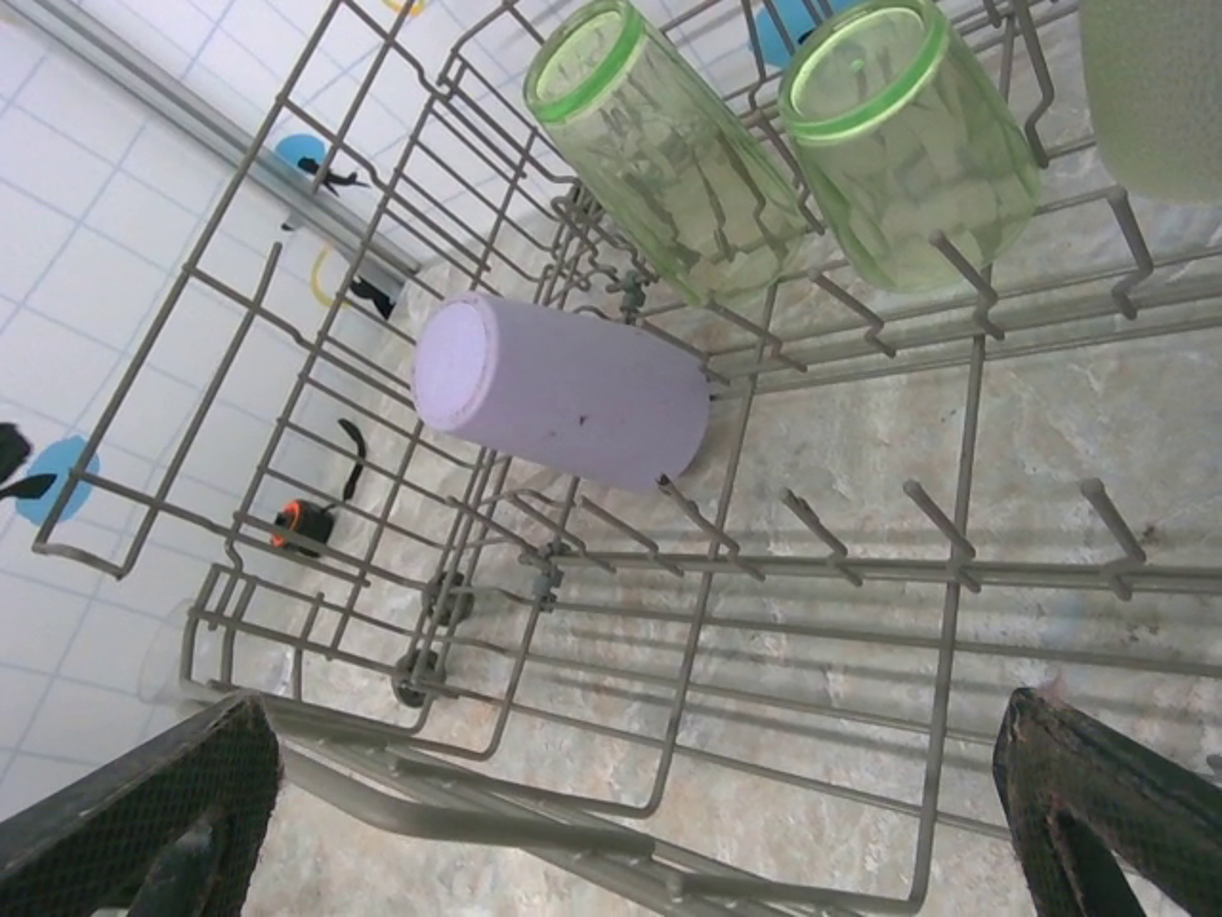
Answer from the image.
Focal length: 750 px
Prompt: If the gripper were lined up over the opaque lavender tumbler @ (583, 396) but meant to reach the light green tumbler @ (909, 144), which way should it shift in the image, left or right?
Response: right

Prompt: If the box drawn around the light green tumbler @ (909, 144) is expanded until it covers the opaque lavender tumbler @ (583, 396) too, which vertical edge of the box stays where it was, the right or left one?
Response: right

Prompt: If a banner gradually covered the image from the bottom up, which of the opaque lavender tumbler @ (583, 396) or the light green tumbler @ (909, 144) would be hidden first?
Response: the opaque lavender tumbler

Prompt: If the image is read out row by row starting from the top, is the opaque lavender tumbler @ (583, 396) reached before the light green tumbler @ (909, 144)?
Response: no

